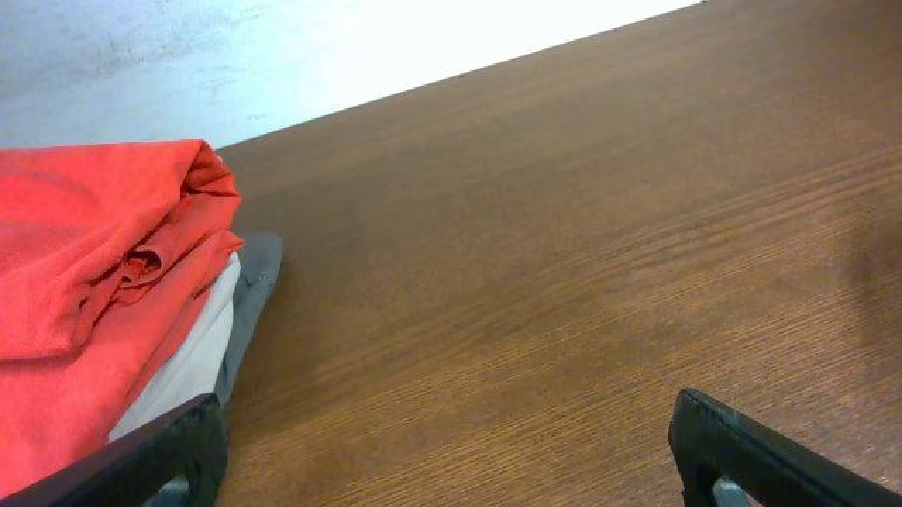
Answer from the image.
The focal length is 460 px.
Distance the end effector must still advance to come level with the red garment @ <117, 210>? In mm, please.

Close to 143 mm.

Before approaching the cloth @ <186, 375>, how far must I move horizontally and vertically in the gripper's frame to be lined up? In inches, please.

Go 5.5 in to the left and 3.6 in down.

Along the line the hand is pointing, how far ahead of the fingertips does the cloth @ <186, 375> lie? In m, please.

Estimated 0.117 m.

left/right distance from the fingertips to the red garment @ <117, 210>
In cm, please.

Just about 16.8 cm to the left.

